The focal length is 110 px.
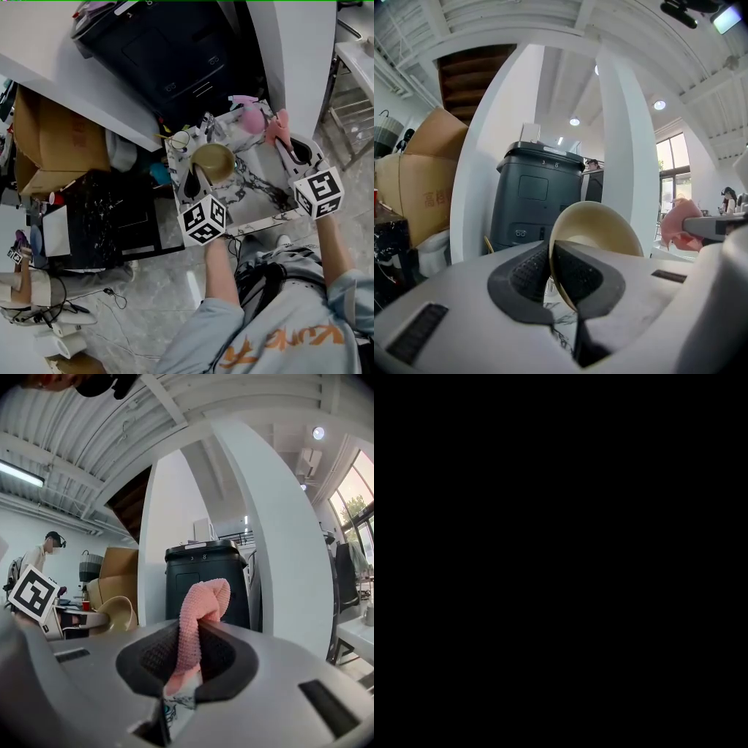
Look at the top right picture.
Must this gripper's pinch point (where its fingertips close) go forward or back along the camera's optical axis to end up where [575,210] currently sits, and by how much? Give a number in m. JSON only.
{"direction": "forward", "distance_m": 0.021}

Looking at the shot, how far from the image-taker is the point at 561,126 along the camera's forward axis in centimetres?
478.9

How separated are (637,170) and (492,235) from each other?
80.5 cm

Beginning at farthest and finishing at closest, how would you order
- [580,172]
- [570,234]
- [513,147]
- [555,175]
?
[580,172] > [555,175] > [513,147] > [570,234]

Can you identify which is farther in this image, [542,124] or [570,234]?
[542,124]

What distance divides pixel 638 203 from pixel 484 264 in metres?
0.529

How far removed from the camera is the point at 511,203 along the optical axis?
0.533 metres

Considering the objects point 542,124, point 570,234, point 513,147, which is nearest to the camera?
point 570,234

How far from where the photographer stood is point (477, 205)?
58.9cm

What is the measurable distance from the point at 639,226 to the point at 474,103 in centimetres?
240.6

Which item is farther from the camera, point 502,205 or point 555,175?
point 555,175

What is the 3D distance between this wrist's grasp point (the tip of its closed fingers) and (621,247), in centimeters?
9.3

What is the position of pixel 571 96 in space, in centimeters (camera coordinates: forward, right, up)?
(337.4, 43.8, 327.9)

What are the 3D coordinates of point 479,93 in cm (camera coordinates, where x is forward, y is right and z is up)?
(109.4, -118.1, 140.4)

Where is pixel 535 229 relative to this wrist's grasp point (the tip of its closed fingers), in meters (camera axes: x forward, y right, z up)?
(0.452, -0.132, -0.174)

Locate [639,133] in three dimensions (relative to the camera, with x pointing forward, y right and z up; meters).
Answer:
(0.465, 0.396, 0.266)

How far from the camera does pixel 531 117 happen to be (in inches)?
89.26

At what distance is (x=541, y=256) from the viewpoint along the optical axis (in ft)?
0.280

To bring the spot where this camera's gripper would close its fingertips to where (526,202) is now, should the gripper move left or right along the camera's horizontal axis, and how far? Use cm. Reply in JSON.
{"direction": "left", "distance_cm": 17.6}

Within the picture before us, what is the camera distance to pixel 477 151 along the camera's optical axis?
507mm

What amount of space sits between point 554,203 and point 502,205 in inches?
10.94

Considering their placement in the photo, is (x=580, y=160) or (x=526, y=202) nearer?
(x=526, y=202)

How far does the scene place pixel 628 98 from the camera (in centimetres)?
48.4

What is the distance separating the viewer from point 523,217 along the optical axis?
0.544 meters

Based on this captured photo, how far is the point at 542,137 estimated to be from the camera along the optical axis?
5.331m

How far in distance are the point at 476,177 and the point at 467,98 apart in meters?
1.705

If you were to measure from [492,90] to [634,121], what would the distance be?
35.24 inches
